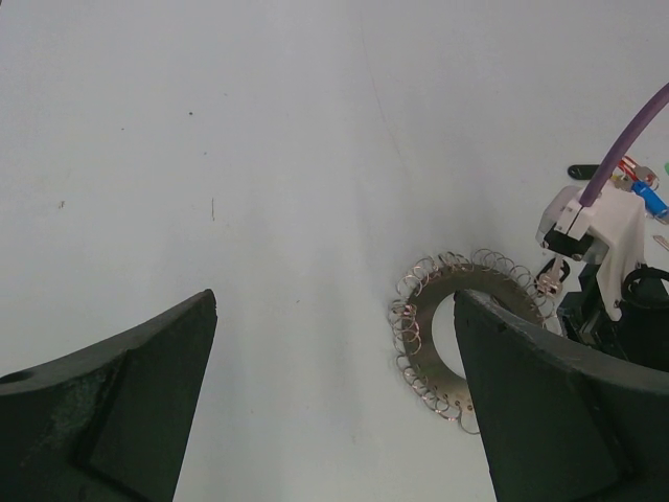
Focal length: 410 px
Q: Depth reading at point (541,100)? I need it in meters. A rough figure will do. Digits only.
A: 0.50
Q: Who is nearer to the camera, point (631,453) or point (261,251)?
A: point (631,453)
Q: Let me know the depth of point (262,313). I need it in meters. A rough figure will do. Digits only.
A: 0.36
Q: camera to point (165,185) distance pls
I need it in meters. A rough figure will do. Digits only.
A: 0.39
Q: Tell me the distance between the camera and point (202,242). I need it in meters. A rough figure will do. Digits only.
A: 0.37
